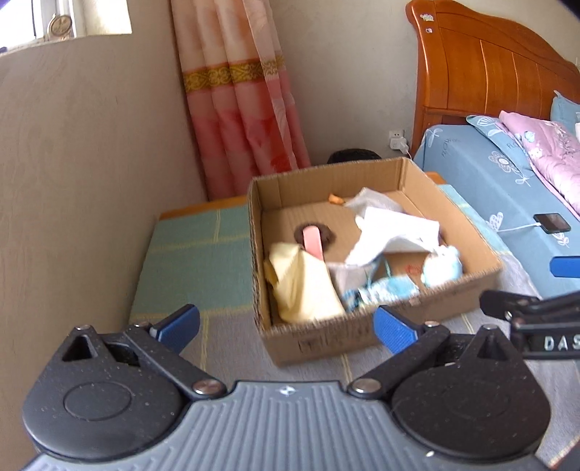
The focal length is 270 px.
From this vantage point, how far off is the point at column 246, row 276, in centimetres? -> 34.1
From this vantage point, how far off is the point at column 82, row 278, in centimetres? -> 24.1
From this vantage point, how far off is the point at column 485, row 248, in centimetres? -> 23.6
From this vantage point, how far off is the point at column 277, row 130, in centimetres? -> 78.1
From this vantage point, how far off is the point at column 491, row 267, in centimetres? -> 22.5
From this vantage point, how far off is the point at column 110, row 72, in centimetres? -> 28.8
